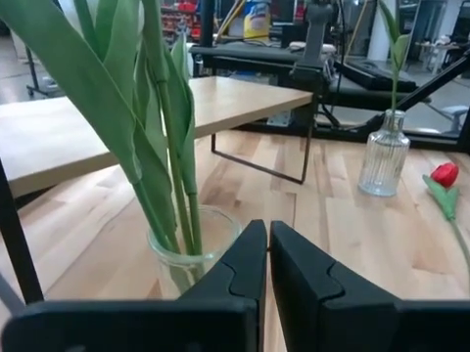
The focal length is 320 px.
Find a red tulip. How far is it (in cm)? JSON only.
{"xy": [445, 175], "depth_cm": 54.2}
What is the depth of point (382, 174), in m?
0.505
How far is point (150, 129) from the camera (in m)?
0.151
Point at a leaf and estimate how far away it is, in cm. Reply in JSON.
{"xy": [103, 34], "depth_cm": 12.5}
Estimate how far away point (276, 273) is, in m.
0.091
